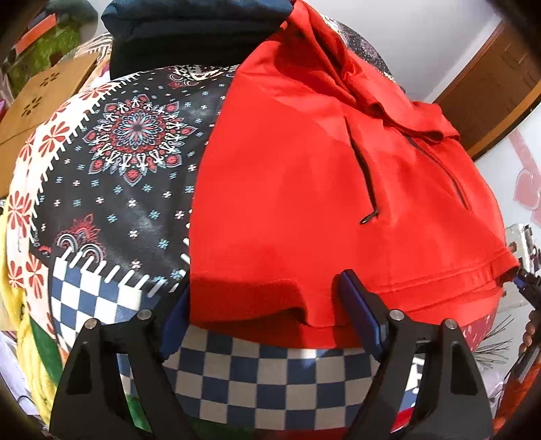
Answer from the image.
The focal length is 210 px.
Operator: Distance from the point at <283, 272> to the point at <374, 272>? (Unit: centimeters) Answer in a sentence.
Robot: The real-world distance between the point at <374, 272> and the point at <283, 272> is approximately 6.6 cm.
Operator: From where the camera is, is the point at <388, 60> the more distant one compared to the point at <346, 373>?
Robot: yes
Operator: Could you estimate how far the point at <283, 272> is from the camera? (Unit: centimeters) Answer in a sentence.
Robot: Seen from the camera, the point at <283, 272> lies at a depth of 11.3 cm.
